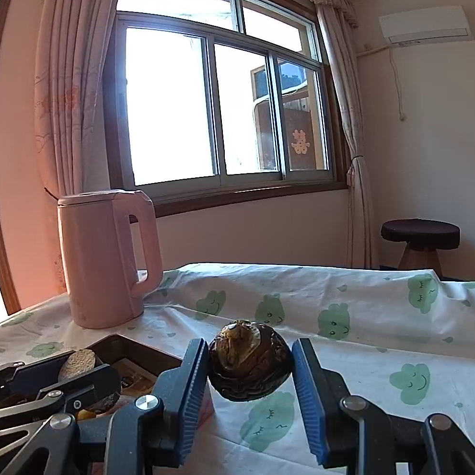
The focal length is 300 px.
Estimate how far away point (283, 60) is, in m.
1.708
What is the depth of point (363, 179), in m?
2.131
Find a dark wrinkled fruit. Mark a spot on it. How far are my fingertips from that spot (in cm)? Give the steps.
Where the fingertips would meet: at (249, 351), depth ≈ 12.9 cm
Dark wrinkled fruit: at (250, 360), depth ≈ 11.1 cm
Ahead = object depth - fingertip depth = 11.1 - 12.9 = -1.8 cm
Right of the fingertips ≈ 0.0 cm
Down from the fingertips ≈ -0.1 cm
Total distance = √(ahead² + right² + down²) = √((-1.8)² + 0.0² + (-0.1)²) = 1.8 cm
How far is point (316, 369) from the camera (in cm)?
9.6
